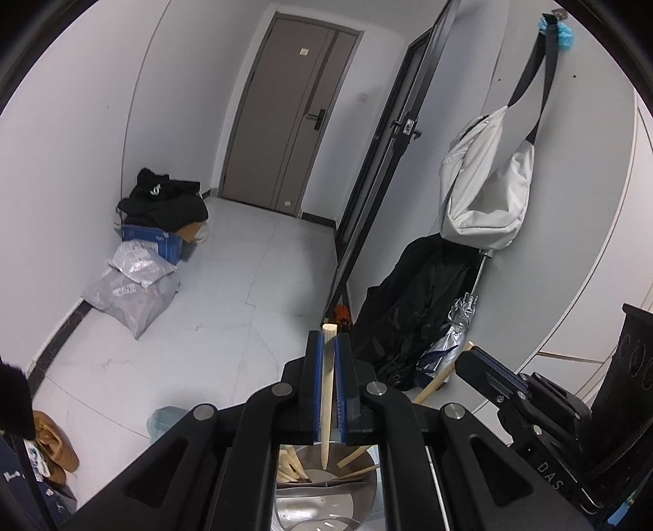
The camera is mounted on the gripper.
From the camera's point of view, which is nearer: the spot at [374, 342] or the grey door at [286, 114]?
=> the spot at [374, 342]
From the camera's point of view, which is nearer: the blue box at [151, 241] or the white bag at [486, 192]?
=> the white bag
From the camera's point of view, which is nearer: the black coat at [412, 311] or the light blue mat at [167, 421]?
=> the light blue mat
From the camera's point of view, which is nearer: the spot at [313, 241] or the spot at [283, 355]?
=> the spot at [283, 355]
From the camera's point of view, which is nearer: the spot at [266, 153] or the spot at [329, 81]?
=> the spot at [329, 81]
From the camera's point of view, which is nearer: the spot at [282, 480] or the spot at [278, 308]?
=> the spot at [282, 480]
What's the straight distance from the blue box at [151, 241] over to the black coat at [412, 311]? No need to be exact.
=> 117 cm
